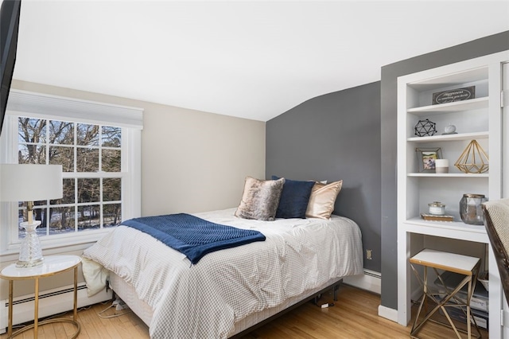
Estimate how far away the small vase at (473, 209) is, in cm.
199.3
